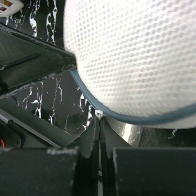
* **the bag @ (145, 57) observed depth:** 4.0in
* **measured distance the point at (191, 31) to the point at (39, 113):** 11.3in
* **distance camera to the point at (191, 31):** 3.2in
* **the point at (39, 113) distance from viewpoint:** 12.2in
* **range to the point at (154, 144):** 7.6in
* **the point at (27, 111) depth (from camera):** 13.0in
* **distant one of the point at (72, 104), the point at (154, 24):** The point at (72, 104)
